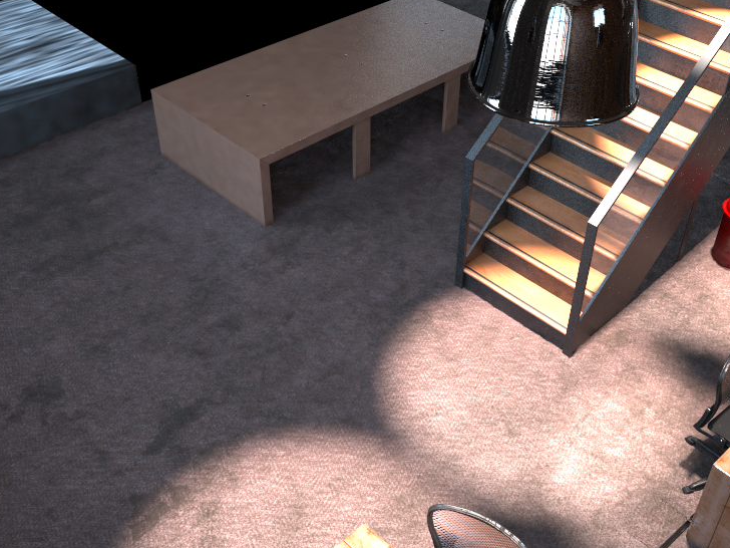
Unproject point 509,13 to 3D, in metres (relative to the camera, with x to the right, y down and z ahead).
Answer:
(0.34, -0.61, 2.05)

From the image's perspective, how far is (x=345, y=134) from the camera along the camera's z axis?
9.35 m

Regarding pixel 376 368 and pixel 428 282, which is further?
pixel 428 282

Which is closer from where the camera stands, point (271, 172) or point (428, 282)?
point (428, 282)

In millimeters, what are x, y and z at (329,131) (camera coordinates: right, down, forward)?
(-323, -1293, 8102)

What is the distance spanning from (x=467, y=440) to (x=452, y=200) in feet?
9.50

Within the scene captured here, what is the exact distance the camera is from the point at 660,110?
7.07 metres

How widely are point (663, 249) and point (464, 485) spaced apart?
3.25 metres

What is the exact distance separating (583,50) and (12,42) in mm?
9201

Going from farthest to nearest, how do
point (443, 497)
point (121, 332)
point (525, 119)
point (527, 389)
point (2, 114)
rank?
point (2, 114) → point (121, 332) → point (527, 389) → point (443, 497) → point (525, 119)

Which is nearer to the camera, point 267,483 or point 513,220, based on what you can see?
point 267,483

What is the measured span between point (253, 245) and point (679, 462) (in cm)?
397

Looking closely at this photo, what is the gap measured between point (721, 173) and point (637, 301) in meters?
2.38

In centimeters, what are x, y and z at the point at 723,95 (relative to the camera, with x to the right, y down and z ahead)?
(275, -137, 665)

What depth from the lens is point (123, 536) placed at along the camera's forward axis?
224 inches

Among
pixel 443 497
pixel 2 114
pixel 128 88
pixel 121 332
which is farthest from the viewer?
pixel 128 88

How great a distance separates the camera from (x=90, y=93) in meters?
9.30

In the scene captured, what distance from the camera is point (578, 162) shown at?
7292 mm

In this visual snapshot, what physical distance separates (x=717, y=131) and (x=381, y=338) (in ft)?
10.3

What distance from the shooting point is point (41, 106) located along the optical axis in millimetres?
8993

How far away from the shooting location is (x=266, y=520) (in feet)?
18.9

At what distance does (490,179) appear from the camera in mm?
7034

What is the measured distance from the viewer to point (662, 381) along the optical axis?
664 centimetres
